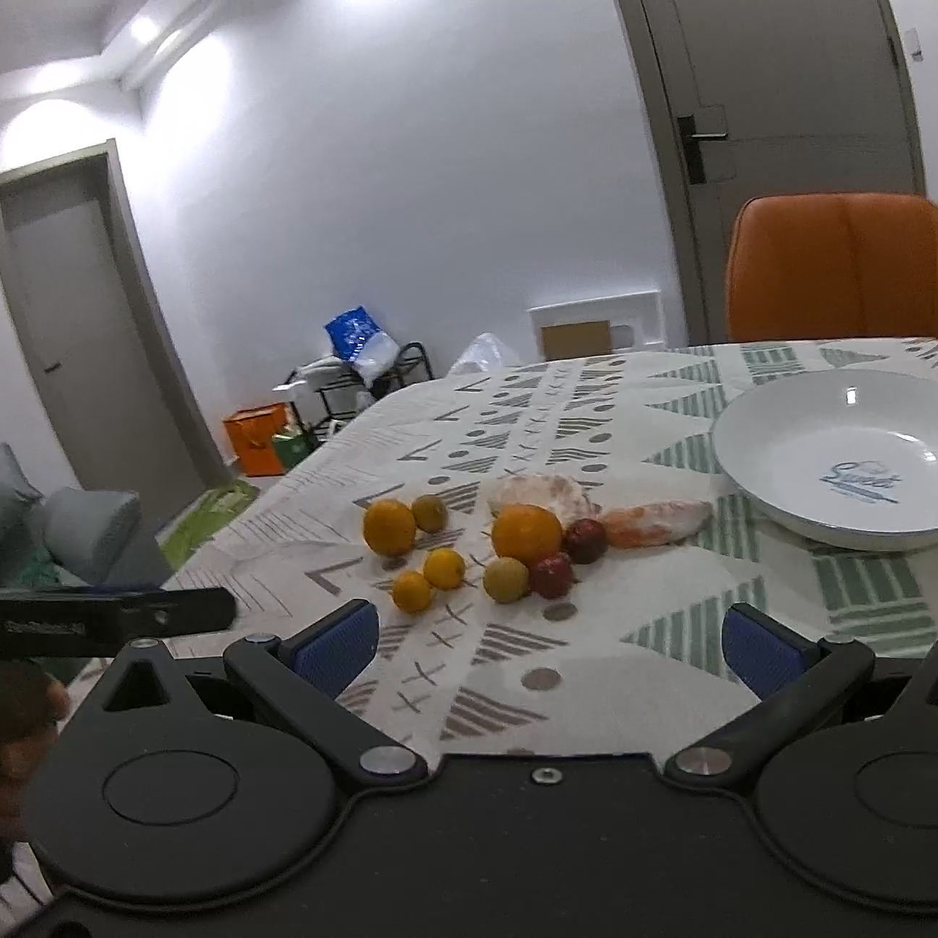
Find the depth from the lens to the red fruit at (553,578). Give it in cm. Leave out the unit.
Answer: 28.5
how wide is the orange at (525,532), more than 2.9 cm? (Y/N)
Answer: Y
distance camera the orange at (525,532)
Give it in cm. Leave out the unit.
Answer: 30.1
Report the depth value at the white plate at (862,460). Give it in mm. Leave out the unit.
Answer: 322
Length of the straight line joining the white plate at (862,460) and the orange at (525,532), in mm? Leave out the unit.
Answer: 231
